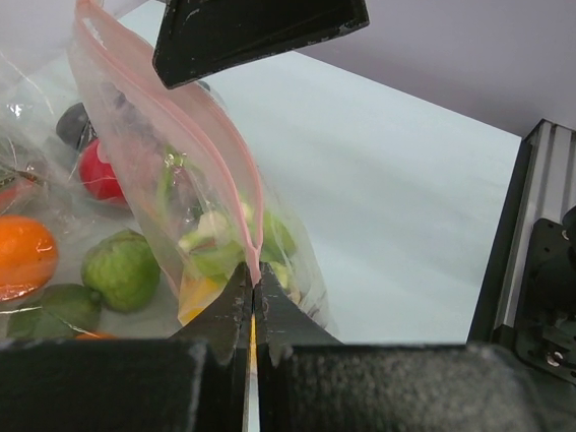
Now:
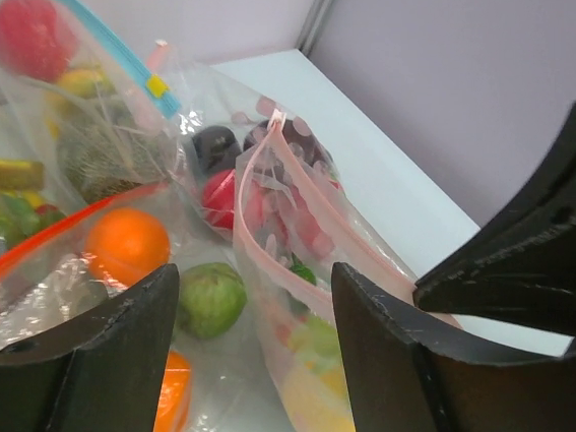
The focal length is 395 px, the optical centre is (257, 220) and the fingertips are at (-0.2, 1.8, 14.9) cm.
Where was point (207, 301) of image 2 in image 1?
[109, 271]
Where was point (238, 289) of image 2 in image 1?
[139, 247]
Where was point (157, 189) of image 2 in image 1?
[20, 188]
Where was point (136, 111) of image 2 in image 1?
out of view
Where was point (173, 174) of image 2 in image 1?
[21, 166]
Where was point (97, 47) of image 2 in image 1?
out of view
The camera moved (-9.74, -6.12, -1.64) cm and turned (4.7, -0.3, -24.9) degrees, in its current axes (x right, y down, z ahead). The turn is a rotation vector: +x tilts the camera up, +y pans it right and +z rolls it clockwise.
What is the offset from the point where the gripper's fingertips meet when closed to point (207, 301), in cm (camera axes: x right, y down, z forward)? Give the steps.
In image 1: (109, 271)
Lens distortion: small
Corrected for the turn = (109, 271) rotated by (-4.7, 0.3, 24.9) degrees = (96, 236)
Shift in x = 96 − 207 = -111 px
Pixels from centre = 96 − 257 = -161 px
Depth = (focal length × move right − pixels from centre × move ahead) ÷ shift = (395 × (-9.74) − (-161) × (-1.64)) ÷ (-111) = (-3847.3 − 264.04) ÷ (-111) = -4111.34 ÷ (-111) = 37.0 cm
Right of the camera = (x − centre x) × depth ÷ focal length = (207 − 257) × 37.0 ÷ 395 = -4.7 cm
Down from the camera = (y − centre y) × depth ÷ focal length = (301 − 220) × 37.0 ÷ 395 = 7.6 cm
From the fingertips = (right, down, depth) − fingertips = (-4.7, 7.6, 37.0) − (-0.2, 1.8, 14.9) = (-4.5, 5.8, 22.1) cm
Between the fingers? no
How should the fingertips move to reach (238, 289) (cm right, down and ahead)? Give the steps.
In image 1: (139, 247)
Lens distortion: small
Corrected for the turn = (139, 247) rotated by (-4.7, 0.3, 24.9) degrees = (133, 227)
Shift in x = 133 − 238 = -105 px
Pixels from centre = 133 − 257 = -124 px
Depth = (focal length × move right − pixels from centre × move ahead) ÷ shift = (395 × (-9.74) − (-124) × (-1.64)) ÷ (-105) = (-3847.3 − 203.36) ÷ (-105) = -4050.66 ÷ (-105) = 38.6 cm
Right of the camera = (x − centre x) × depth ÷ focal length = (238 − 257) × 38.6 ÷ 395 = -1.9 cm
Down from the camera = (y − centre y) × depth ÷ focal length = (289 − 220) × 38.6 ÷ 395 = 6.7 cm
From the fingertips = (right, down, depth) − fingertips = (-1.9, 6.7, 38.6) − (-0.2, 1.8, 14.9) = (-1.7, 4.9, 23.7) cm
Between the fingers? no
